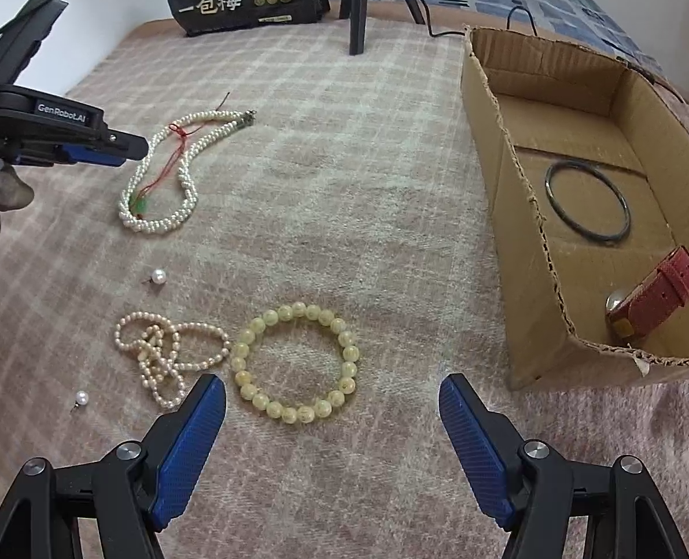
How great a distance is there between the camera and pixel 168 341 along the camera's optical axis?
0.174m

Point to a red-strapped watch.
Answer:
(652, 300)

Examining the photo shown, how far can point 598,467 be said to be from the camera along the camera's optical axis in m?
0.063

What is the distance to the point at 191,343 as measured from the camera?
0.173m

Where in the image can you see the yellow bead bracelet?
(295, 363)

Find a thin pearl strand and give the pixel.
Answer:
(166, 358)

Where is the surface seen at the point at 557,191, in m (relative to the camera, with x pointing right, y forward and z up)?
(0.141, 0.200, 0.059)

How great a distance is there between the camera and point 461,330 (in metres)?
0.164

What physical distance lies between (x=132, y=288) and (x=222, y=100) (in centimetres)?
20.2

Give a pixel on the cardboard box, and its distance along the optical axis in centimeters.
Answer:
[623, 225], 18.4 centimeters

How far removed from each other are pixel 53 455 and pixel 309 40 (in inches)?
18.32

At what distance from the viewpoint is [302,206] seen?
21.1cm

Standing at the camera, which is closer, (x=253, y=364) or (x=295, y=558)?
(x=295, y=558)

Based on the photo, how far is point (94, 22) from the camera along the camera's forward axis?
0.393m

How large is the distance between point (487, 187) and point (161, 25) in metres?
0.662

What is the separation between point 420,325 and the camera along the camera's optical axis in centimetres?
16.8

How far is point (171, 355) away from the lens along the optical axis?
0.167 m

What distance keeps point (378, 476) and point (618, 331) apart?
5.26 inches

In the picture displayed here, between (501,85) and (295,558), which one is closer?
(295,558)

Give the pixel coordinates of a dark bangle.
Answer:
(589, 204)

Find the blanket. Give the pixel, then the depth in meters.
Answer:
(340, 132), 0.247 meters

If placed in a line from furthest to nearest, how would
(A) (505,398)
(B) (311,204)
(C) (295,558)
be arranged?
(B) (311,204) > (A) (505,398) > (C) (295,558)

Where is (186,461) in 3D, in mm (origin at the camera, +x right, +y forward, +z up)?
(-40, 76, -46)
